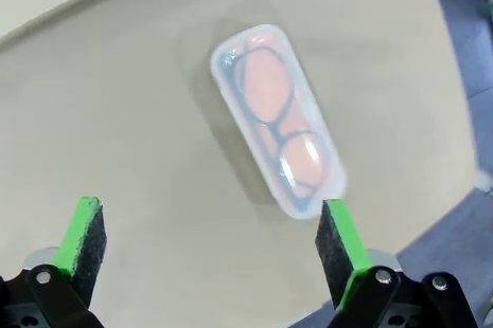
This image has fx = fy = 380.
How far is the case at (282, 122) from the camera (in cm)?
31.4
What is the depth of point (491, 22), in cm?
119.8
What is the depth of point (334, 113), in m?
0.32
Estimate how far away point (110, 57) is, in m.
0.27
